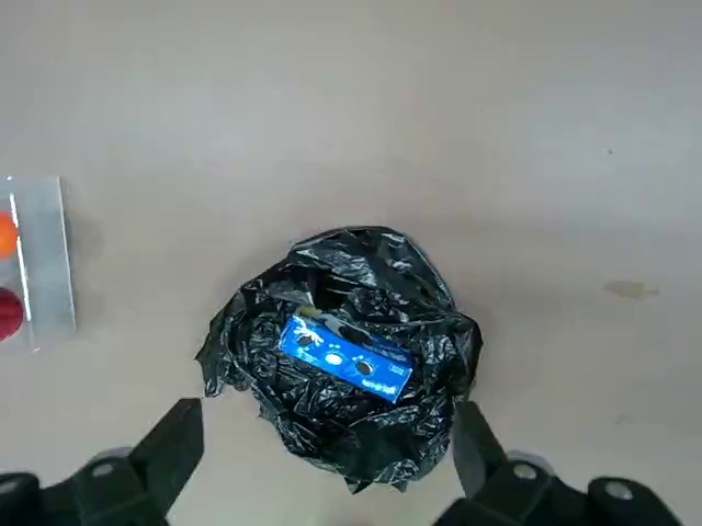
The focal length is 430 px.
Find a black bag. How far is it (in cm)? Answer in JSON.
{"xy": [364, 274], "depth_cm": 50.4}
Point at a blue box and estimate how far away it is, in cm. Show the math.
Location: (371, 364)
Opposite edges: (286, 324), (407, 379)
Size in the image = √((407 - 286)² + (379 - 324)²) = 133 px
Actual size ≈ 17.7 cm
Depth = focal length · actual size / size in the image = 430 · 17.7 / 133 = 57.2 cm
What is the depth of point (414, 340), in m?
0.598
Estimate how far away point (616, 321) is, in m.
0.602
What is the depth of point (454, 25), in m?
0.530
